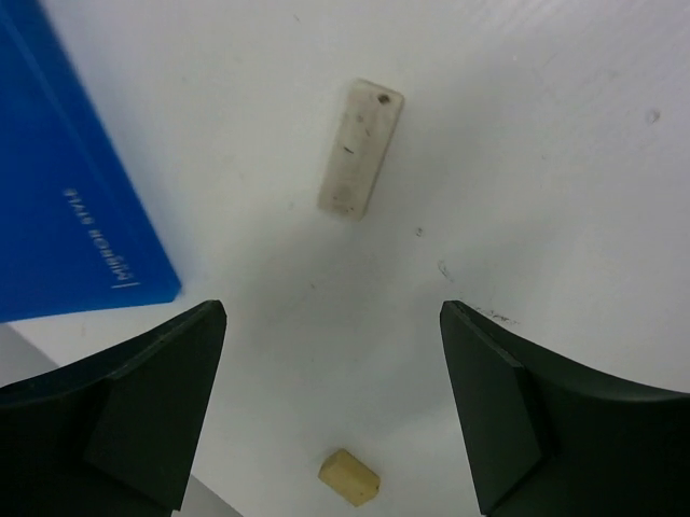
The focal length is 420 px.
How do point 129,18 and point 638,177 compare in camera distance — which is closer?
point 638,177

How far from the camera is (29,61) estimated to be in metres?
0.178

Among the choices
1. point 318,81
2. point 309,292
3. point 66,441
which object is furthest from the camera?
point 309,292

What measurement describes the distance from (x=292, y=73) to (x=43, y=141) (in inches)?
5.03

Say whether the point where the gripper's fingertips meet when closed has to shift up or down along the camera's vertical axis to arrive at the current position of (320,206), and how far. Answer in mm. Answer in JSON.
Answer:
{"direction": "up", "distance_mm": 41}

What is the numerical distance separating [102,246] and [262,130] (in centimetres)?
10.7

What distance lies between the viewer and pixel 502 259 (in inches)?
6.99

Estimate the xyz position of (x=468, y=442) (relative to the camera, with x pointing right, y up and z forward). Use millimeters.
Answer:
(34, -51, 120)

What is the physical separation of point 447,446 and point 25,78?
0.274m

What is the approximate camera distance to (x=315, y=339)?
225mm

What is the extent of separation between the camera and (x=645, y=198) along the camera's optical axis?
15.3 cm

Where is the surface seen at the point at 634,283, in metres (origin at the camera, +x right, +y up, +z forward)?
(0.115, -0.008, 0.167)

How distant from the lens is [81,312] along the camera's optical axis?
0.880 ft

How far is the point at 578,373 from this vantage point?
8.2 cm

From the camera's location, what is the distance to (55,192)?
0.691 ft

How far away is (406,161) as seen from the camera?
171mm

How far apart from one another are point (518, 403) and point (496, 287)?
0.107m

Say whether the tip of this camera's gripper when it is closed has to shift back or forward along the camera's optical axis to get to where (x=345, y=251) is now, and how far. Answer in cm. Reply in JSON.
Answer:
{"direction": "forward", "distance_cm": 4.7}

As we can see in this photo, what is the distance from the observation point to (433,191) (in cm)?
17.3

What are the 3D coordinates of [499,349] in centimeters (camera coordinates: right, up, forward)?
(3.5, -2.0, 9.6)

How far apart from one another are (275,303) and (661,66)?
18.5cm

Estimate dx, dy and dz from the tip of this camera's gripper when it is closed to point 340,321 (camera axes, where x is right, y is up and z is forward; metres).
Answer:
(0.002, -0.013, 0.065)

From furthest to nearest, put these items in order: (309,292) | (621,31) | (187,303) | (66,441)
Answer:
(187,303)
(309,292)
(621,31)
(66,441)

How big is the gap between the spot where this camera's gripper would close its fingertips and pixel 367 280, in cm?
5.4

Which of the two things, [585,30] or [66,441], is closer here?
[66,441]

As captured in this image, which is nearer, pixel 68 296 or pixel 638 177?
pixel 638 177

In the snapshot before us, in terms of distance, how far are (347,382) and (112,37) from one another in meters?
0.200
